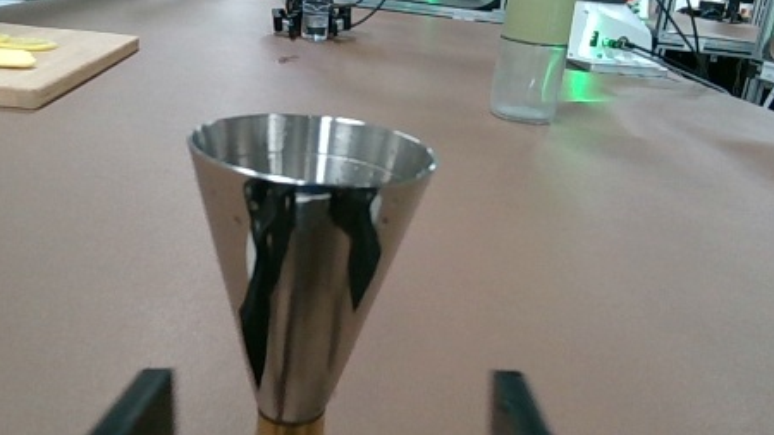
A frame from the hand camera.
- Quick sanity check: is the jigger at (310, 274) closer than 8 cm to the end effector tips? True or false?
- True
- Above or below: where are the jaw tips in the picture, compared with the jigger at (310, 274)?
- Below
